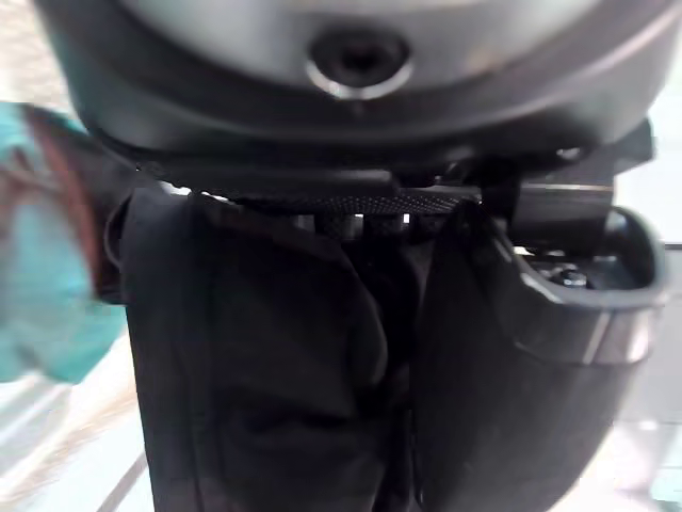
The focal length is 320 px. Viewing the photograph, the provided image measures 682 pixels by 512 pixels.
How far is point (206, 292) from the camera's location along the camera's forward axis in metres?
0.074

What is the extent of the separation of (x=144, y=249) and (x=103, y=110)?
0.033 m

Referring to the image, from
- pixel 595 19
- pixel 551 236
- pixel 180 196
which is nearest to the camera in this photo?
pixel 595 19

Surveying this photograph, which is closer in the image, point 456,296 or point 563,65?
point 563,65

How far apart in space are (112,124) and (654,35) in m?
0.076

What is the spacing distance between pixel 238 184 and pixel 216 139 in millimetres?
12

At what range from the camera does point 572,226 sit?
0.055 meters

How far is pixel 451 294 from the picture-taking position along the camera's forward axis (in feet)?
0.210

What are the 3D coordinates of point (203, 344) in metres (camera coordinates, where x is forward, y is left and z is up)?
(0.074, 0.035, -0.016)

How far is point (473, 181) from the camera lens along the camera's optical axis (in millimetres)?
65

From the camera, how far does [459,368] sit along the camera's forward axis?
0.061 m

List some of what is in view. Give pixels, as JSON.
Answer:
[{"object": "dark cloth", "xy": [266, 351]}]

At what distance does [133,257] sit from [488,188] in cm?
7.9

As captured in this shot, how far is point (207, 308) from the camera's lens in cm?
7.4

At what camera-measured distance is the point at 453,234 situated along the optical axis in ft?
0.220

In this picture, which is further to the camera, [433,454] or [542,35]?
[433,454]

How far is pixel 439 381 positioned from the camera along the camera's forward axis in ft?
0.223

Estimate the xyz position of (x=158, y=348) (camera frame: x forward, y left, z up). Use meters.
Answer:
(0.073, 0.045, -0.017)
